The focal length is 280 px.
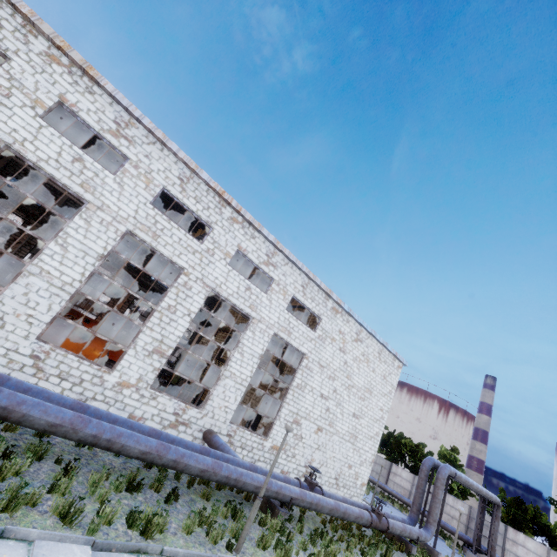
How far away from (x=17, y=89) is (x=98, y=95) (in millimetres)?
2502

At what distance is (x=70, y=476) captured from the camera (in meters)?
6.34

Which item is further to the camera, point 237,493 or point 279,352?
point 279,352

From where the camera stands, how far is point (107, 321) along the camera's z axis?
26.0 metres

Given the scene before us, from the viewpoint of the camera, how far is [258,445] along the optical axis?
49.2ft

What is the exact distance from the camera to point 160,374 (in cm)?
2606

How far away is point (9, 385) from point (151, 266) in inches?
926

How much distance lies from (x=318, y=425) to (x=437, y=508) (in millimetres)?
8938

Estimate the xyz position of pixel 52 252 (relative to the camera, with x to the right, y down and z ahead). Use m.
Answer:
(-8.26, -0.94, 10.18)

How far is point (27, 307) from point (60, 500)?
6973 millimetres

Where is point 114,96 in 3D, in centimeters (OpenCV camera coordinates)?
(-664, -738, 1127)

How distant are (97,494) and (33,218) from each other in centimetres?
2494

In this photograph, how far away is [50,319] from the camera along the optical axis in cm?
1007

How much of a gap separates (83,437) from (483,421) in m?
102

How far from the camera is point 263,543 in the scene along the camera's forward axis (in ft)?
27.2

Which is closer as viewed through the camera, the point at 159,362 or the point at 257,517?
the point at 257,517

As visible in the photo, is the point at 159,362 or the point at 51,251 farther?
the point at 159,362

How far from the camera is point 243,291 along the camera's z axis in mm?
14781

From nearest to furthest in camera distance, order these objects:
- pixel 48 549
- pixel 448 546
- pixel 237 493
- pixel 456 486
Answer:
pixel 48 549 → pixel 237 493 → pixel 448 546 → pixel 456 486

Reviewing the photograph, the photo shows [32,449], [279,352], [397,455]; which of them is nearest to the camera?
[32,449]

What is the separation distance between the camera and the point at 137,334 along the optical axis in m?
11.9

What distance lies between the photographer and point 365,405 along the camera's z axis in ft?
66.9

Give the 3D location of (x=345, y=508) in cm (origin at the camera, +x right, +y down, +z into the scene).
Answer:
(303, 1033, 1250)
